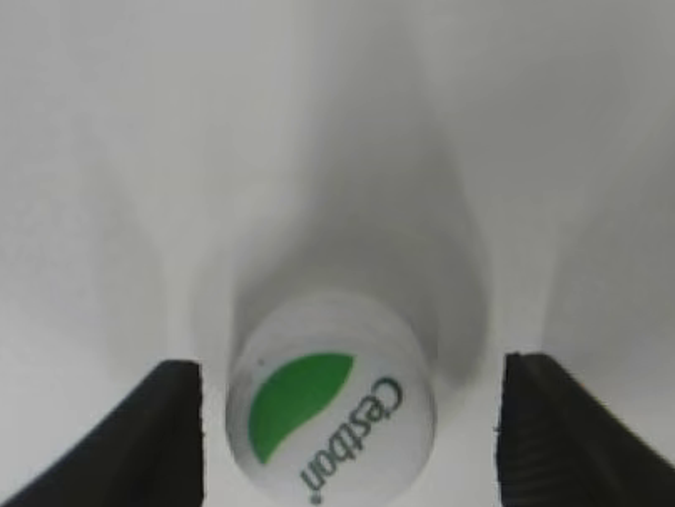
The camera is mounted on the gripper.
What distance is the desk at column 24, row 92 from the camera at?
0.153 m
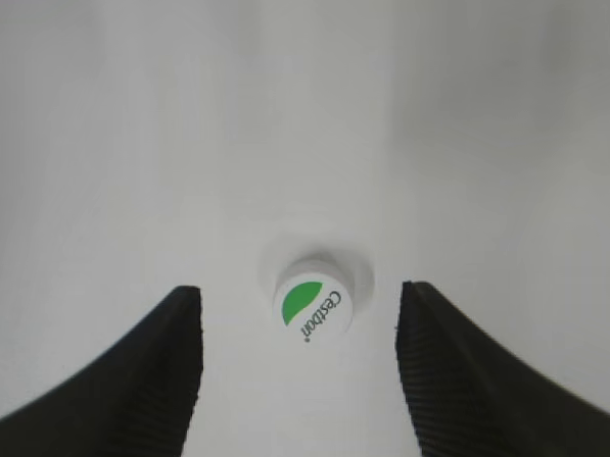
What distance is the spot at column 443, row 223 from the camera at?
0.214 m
